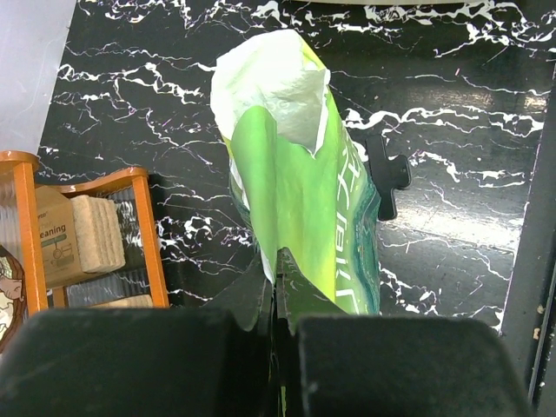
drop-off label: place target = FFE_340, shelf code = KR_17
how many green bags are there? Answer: there's just one green bag.
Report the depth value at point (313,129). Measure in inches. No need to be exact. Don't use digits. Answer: seven inches
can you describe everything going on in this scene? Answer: a green and white plastic bag stands on a black surface with white marble-like veins, with the dark gripper reaching up to it from the bottom of the view. a small black object lies just to the right of the bag. on the left there's an orange-brown wooden rack holding a tan block and a brown package.
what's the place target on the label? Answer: FFE_340
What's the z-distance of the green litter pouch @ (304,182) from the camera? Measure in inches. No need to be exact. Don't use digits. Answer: seven inches
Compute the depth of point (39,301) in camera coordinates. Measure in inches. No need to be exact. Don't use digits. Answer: thirteen inches
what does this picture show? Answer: a gripper's dark jaws at a green and white plastic bag on a black marbled surface, with a wooden rack off to the left.
